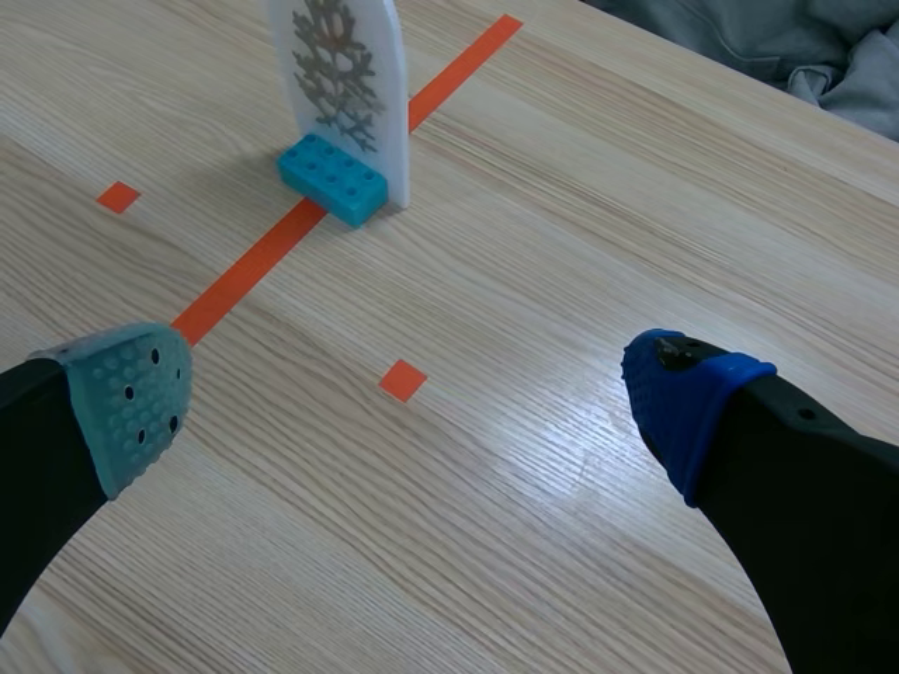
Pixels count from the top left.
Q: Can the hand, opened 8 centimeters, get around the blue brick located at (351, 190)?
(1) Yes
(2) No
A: 1
